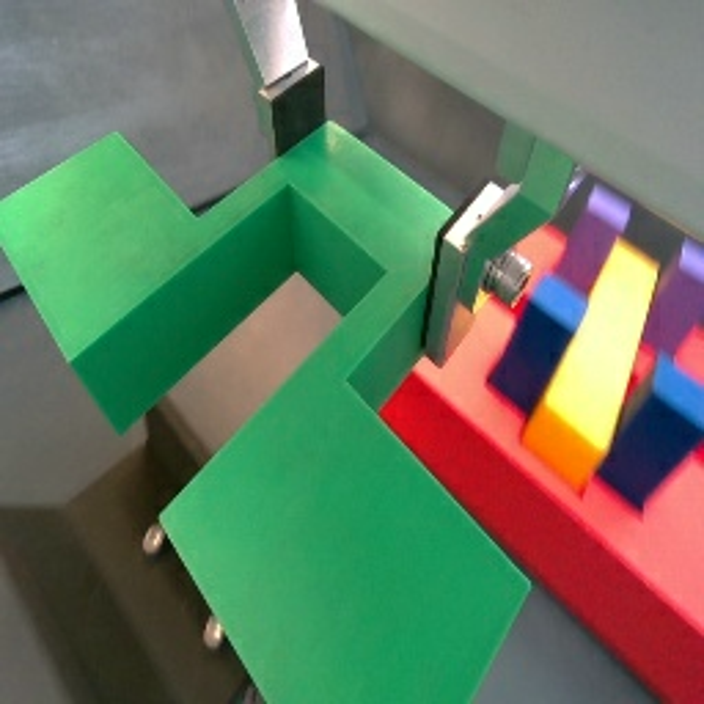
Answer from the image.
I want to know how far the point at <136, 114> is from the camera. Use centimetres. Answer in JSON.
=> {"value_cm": 37.2}
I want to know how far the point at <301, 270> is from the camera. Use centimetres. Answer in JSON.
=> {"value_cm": 16.5}
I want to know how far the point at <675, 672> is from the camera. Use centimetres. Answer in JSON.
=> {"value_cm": 22.8}
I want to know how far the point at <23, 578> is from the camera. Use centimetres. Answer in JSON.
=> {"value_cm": 20.5}
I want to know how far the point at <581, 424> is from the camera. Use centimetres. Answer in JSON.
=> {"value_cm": 23.4}
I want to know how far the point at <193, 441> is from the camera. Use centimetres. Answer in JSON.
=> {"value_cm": 27.4}
